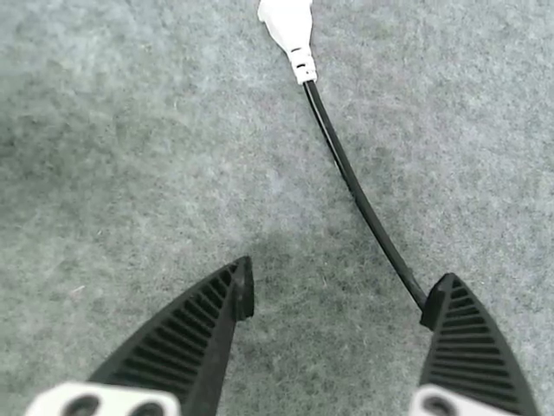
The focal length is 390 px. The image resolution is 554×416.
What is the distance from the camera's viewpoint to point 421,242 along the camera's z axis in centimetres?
18.1

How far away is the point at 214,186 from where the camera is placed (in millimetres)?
158

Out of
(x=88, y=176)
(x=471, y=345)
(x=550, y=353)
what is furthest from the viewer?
(x=550, y=353)

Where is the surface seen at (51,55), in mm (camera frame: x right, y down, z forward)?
(-84, -56, 150)

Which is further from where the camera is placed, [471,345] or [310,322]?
[310,322]

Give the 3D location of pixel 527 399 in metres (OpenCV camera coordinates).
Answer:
(0.050, 0.039, 0.077)

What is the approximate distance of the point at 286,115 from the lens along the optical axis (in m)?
0.17

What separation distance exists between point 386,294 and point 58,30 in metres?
0.17

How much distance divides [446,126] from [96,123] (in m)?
0.16

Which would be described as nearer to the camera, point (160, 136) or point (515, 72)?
point (160, 136)

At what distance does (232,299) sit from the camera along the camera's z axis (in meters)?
0.12

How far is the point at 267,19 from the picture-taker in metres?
0.17

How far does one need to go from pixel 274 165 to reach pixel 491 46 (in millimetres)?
146

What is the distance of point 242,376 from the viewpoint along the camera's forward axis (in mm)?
148

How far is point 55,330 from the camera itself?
0.438 feet

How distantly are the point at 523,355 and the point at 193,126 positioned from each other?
0.18 meters

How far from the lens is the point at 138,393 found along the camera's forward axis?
0.242 feet

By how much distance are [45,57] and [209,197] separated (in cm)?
8.1

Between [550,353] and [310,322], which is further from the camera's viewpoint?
[550,353]

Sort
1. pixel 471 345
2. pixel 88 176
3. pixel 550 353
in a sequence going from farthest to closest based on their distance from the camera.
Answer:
1. pixel 550 353
2. pixel 88 176
3. pixel 471 345

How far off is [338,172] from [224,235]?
5.8 cm

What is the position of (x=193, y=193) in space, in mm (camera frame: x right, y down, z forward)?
(-32, -4, 155)

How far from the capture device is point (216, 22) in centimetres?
17.0
